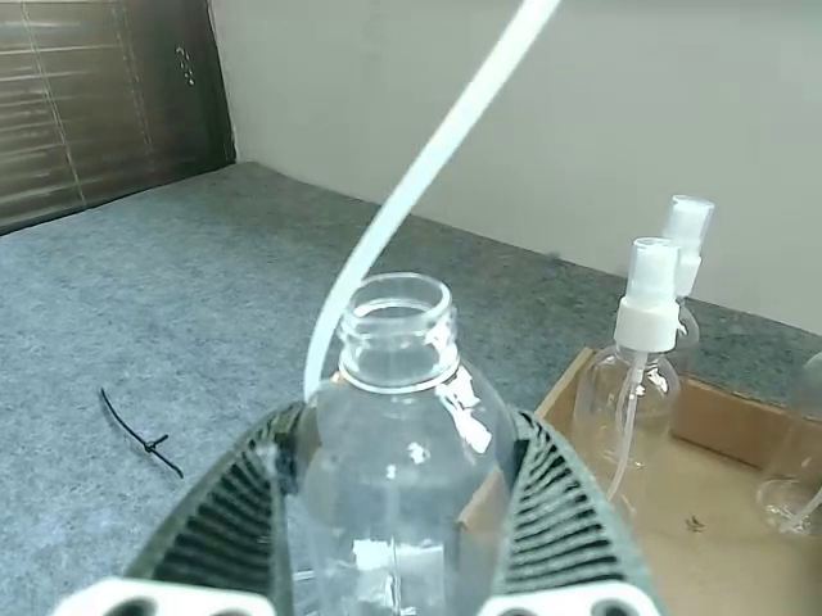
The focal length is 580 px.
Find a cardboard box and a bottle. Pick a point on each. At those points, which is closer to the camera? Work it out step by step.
Cardboard box: pixel (732, 567), depth ≈ 26.6 cm
Bottle: pixel (415, 430), depth ≈ 10.4 cm
Depths: 10.4 < 26.6
Answer: bottle
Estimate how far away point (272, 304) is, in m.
0.465
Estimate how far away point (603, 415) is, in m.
0.250
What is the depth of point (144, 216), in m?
0.619
